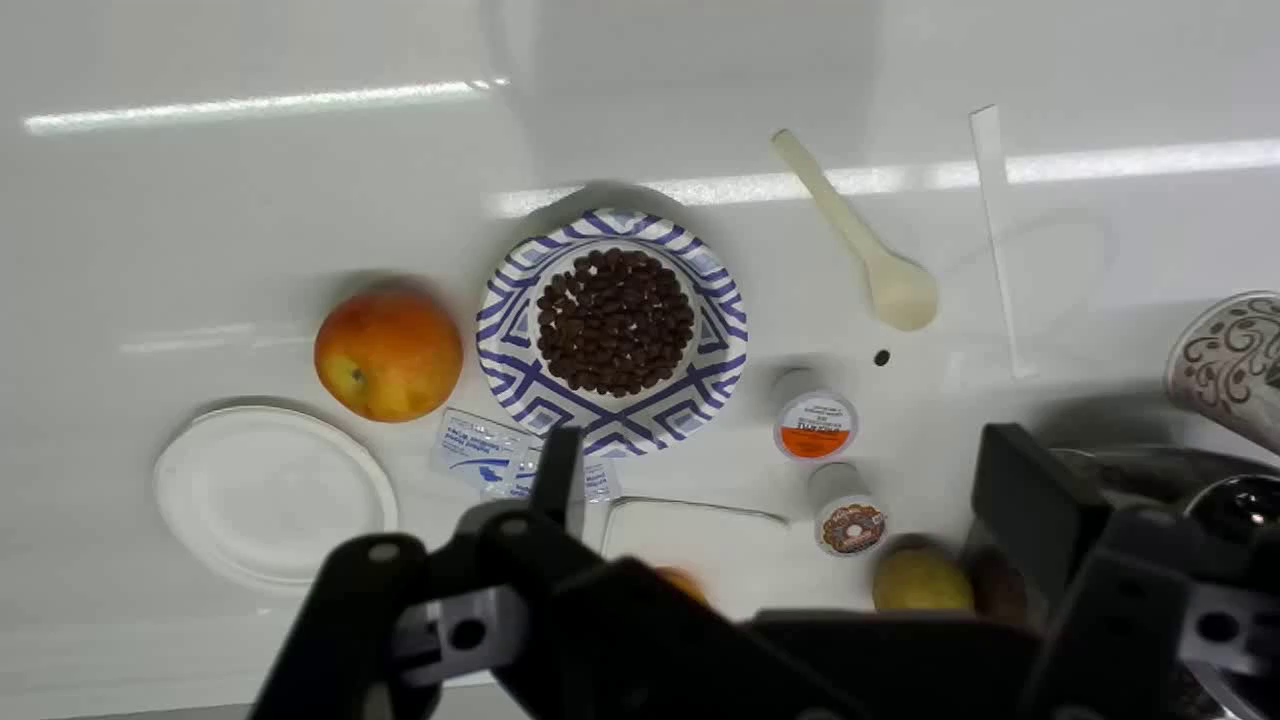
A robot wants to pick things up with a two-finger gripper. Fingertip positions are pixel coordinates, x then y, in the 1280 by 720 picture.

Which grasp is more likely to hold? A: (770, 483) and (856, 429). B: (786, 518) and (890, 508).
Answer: B

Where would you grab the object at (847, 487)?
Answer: [[790, 518], [887, 478]]

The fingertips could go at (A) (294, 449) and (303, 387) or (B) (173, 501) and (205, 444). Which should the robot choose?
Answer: A

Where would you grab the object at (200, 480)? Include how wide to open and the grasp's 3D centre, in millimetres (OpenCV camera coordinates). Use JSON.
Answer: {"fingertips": [[145, 455], [231, 490]], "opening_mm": 55, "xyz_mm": [-294, 70, 474]}

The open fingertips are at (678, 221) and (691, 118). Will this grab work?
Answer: No

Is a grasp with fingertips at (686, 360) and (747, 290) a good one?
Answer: No

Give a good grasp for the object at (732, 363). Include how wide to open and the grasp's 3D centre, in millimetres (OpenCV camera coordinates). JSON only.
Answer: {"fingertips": [[676, 320], [757, 318]], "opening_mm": 49, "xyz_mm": [43, -27, 438]}

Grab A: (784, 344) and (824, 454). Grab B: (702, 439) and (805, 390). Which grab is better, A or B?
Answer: A

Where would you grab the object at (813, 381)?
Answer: [[751, 426], [857, 377]]

